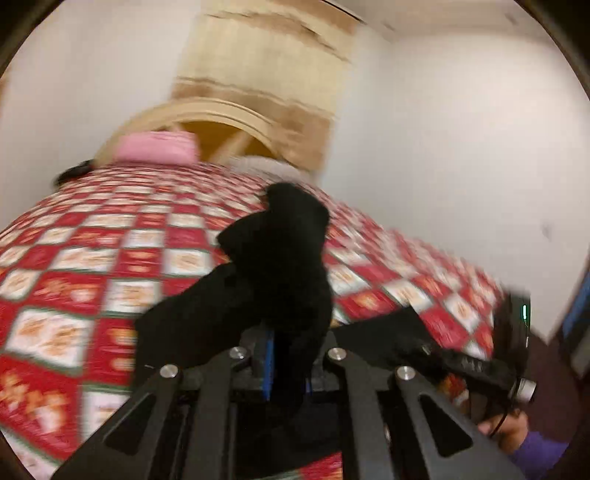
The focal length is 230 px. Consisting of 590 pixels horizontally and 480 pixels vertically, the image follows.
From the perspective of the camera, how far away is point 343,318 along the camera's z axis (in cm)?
32.4

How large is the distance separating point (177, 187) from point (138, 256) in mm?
580

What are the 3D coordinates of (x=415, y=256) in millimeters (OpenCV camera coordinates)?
(401, 13, 638)

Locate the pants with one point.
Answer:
(280, 259)

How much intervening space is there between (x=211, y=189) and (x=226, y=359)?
926 mm

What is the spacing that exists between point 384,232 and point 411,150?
1.152 meters

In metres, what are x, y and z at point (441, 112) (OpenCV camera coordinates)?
(1.213, -1.108, 1.226)

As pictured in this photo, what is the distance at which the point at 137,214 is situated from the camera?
50.9 centimetres

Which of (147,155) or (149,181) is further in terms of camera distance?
(147,155)

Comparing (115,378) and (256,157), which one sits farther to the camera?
(256,157)

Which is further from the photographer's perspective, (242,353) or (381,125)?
(381,125)

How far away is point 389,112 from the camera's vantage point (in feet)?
5.447

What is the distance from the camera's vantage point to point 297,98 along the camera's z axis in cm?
170.2

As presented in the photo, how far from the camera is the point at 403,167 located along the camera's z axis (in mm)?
1643

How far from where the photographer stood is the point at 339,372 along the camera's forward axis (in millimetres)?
69

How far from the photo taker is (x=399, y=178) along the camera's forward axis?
1.688m

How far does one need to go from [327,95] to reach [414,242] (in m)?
1.728

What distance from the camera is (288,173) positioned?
1.647 metres
